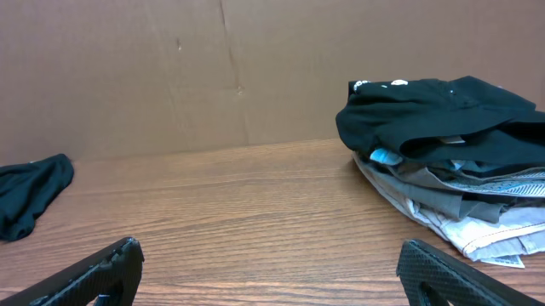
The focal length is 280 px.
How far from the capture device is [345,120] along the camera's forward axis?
414mm

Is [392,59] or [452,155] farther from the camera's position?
[392,59]

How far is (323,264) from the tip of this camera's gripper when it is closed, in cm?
24.6

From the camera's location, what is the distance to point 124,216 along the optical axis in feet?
1.49

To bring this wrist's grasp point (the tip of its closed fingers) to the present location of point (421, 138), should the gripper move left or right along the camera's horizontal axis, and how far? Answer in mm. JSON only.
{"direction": "right", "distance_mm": 152}

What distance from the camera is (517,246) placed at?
0.919ft

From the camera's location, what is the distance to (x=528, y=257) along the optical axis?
284 mm

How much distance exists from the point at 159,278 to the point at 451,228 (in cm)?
33.9

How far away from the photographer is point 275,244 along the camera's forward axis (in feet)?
1.16

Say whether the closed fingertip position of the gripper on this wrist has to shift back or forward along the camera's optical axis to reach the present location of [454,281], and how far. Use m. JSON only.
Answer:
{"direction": "back", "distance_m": 0.027}

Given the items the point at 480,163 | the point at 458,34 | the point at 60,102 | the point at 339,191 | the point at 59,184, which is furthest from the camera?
the point at 60,102

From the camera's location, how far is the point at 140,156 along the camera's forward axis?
2.217 feet

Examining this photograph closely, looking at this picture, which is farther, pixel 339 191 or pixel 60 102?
pixel 60 102

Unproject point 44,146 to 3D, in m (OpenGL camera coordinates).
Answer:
(-0.566, 0.013, -0.687)

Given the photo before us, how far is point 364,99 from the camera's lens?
1.349ft

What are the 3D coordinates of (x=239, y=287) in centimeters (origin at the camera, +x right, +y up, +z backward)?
(-3.3, -14.9, -30.0)

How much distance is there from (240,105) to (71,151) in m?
0.46

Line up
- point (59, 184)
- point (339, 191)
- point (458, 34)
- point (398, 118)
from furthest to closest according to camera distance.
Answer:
point (59, 184) > point (458, 34) > point (339, 191) > point (398, 118)

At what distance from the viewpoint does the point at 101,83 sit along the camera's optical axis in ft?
1.95

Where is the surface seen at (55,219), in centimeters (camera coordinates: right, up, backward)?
(-37.0, -11.7, -47.2)

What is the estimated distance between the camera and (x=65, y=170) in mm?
627

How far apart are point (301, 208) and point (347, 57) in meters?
0.32

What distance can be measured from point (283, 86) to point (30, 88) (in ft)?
1.85

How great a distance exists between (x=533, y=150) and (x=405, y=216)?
0.15 metres

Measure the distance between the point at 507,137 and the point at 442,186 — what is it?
8.6 centimetres

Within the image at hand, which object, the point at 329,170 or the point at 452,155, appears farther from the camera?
the point at 329,170

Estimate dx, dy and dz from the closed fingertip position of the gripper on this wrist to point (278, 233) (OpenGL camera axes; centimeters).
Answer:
(1.1, -7.5, -27.6)
